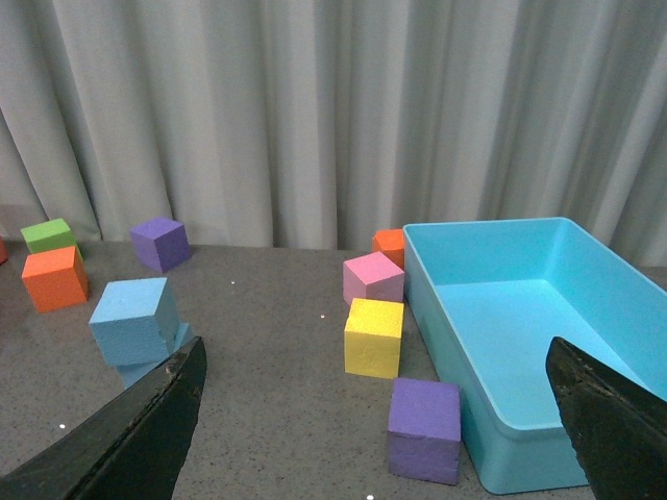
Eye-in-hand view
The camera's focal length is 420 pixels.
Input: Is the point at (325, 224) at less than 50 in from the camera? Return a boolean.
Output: True
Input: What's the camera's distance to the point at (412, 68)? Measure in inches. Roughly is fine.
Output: It's about 23 in away.
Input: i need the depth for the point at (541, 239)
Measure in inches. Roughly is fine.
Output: I'd say 23 in.
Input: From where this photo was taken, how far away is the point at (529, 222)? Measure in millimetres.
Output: The point at (529, 222) sits about 583 mm away.
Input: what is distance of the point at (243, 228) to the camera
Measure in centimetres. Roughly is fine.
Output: The camera is 71 cm from the point at (243, 228).
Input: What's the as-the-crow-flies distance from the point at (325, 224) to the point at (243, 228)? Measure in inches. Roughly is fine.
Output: Best guess: 6 in.
